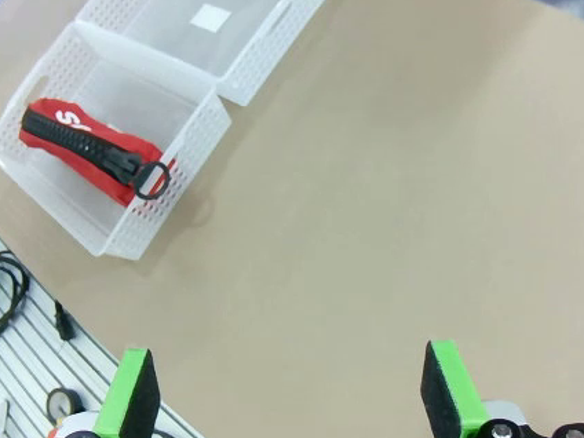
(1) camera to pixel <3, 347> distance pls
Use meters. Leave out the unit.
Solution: 0.730
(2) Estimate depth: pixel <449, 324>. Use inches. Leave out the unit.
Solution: 16.8
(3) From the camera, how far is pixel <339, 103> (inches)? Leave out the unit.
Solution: 20.8
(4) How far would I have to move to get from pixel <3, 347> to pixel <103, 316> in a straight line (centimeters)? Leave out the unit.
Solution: 35.7
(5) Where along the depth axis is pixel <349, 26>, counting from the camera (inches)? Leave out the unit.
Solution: 22.0
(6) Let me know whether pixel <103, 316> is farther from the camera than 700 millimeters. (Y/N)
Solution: N
